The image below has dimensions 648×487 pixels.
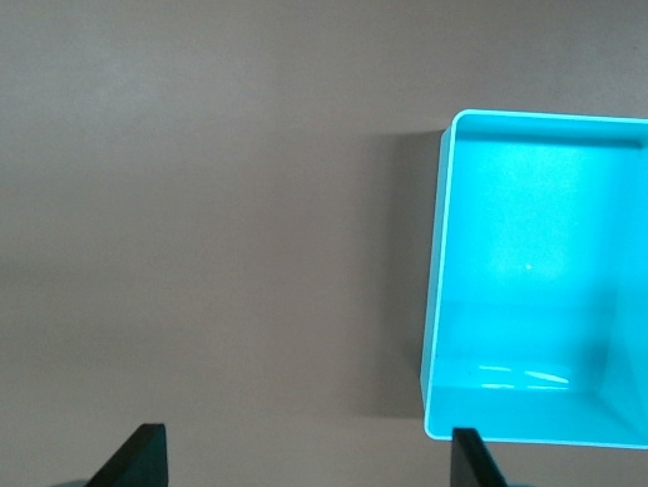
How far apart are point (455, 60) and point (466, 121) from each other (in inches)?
3.08

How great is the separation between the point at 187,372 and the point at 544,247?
404mm

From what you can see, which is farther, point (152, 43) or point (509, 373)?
point (509, 373)

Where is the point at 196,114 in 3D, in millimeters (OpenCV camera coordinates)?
(-121, -122, 469)

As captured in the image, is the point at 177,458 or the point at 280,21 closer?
the point at 280,21

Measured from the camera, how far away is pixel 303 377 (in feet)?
1.699

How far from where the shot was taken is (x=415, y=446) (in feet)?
1.736

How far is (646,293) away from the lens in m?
0.457

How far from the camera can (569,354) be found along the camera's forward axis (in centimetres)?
50.5

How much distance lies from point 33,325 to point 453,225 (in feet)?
1.500

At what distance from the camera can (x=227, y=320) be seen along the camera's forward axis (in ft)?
1.670

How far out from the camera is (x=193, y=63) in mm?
461

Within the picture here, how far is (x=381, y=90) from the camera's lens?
0.456 meters

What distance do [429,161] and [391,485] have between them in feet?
1.188

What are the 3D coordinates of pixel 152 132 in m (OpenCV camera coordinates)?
(-0.164, -0.106, 0.475)

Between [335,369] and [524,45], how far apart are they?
1.212ft

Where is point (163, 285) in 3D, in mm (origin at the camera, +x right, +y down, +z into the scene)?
(-165, 44, 506)

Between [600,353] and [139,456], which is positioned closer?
[139,456]

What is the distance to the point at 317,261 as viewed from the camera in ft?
1.610

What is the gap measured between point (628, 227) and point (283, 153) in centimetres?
35.6

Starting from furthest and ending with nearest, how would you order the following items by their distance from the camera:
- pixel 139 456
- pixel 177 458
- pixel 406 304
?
pixel 177 458 → pixel 406 304 → pixel 139 456

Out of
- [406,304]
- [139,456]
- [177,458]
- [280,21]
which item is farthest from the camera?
[177,458]

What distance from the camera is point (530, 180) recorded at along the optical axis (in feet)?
1.584
